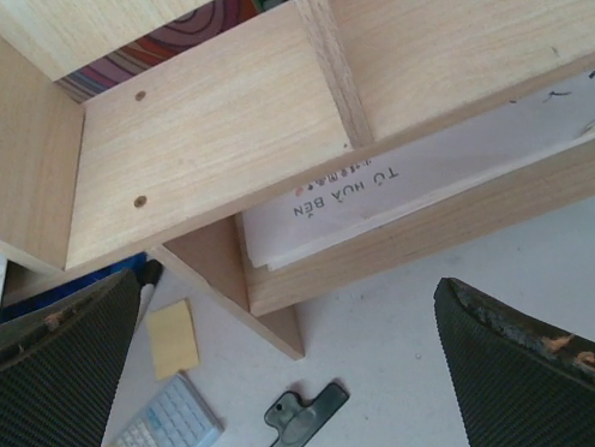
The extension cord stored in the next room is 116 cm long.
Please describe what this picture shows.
The picture shows a light wooden shelf unit holding white papers above a pale surface, on which a yellow note, a device with keys and a black clip are lying, with dark gripper fingers at the edges.
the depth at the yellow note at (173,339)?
Roughly 513 millimeters.
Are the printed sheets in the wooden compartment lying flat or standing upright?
Lying flat
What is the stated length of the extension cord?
116 cm
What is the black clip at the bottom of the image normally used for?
Holding sheets together
